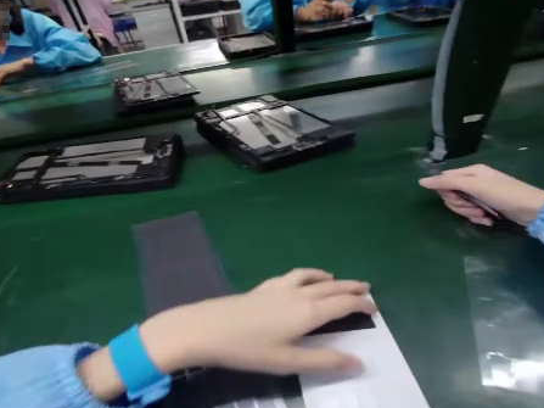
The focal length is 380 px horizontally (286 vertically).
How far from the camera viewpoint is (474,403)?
256mm

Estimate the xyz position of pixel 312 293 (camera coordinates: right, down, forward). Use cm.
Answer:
(2.6, 8.0, 26.2)

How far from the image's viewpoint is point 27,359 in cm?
21.0

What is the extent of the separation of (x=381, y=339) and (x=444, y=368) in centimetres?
4.6

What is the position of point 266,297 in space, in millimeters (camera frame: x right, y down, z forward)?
(-5, 81, 252)

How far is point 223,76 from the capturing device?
1559 mm

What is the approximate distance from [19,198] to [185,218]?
24.7 centimetres

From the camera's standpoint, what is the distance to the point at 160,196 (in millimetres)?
463

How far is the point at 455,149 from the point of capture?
0.464m

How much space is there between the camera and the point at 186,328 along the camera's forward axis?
22.4cm

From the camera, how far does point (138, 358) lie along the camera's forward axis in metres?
0.209

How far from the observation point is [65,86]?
1127 mm

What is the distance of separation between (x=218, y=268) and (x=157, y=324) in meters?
0.131

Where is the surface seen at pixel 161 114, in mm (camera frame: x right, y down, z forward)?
(-213, -229, 700)

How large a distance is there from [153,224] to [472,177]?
0.327m

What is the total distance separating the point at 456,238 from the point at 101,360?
12.58 inches

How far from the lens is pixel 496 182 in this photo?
349 millimetres
